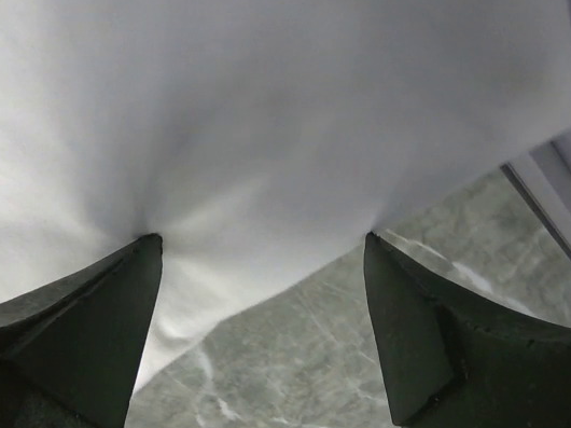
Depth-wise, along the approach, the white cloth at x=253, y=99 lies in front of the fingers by 29 mm.
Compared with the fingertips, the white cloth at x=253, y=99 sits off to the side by 2 mm left.
